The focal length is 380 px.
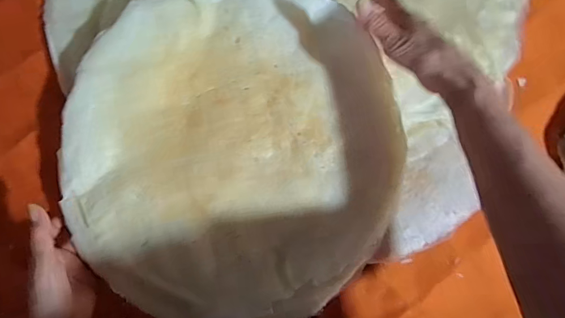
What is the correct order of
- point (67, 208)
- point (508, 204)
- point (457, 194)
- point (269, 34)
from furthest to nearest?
1. point (457, 194)
2. point (269, 34)
3. point (67, 208)
4. point (508, 204)

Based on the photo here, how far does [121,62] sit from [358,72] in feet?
0.868

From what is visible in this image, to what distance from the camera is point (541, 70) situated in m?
0.561

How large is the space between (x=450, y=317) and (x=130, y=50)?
471 millimetres

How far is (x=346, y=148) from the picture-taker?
0.443m

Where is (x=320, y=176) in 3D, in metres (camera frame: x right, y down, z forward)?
(0.039, 0.018, 0.435)

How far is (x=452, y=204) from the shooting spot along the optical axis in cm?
48.2

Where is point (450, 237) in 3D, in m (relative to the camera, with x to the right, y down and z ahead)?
(0.190, 0.090, 0.477)

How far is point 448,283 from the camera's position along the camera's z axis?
0.479 metres

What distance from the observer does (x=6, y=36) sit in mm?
444

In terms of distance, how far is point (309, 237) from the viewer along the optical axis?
427 millimetres

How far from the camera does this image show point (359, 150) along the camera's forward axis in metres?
0.442

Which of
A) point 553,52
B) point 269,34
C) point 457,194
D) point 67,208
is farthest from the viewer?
point 553,52

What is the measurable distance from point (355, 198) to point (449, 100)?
138mm

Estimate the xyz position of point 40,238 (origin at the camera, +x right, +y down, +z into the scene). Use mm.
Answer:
(-217, 71, 320)

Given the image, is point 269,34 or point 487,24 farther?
point 487,24

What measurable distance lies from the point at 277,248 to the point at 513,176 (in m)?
0.222

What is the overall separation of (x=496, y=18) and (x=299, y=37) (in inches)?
10.54

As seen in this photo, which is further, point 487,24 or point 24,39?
point 487,24

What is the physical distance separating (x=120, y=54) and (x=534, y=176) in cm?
39.6

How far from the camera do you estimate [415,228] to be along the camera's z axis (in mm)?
475

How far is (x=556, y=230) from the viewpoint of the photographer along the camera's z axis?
317mm
